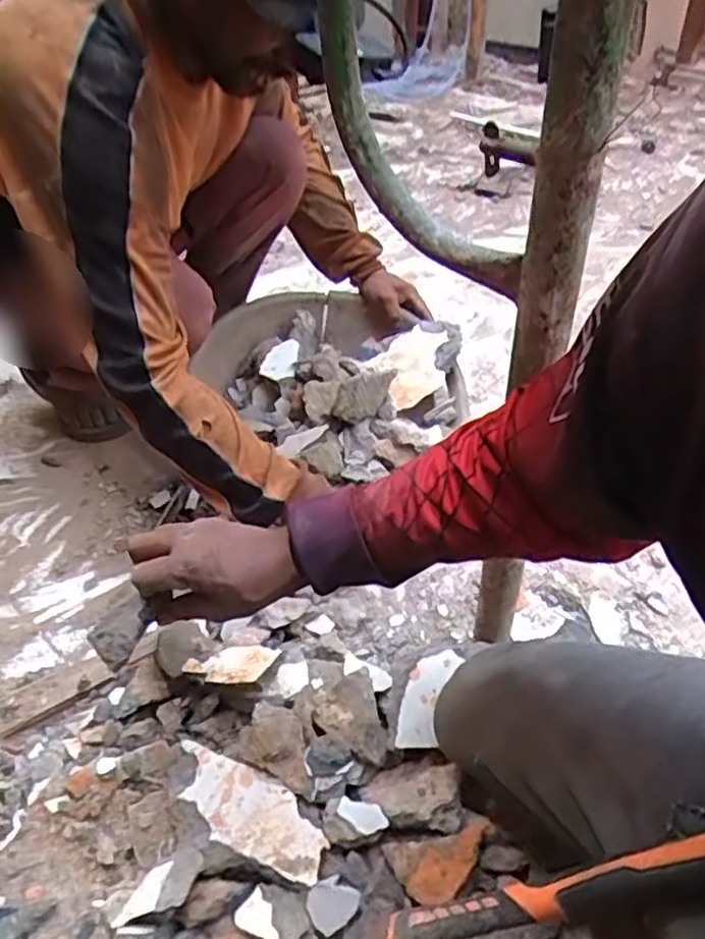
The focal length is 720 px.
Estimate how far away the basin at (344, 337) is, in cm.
105.2
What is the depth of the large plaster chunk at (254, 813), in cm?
65.9
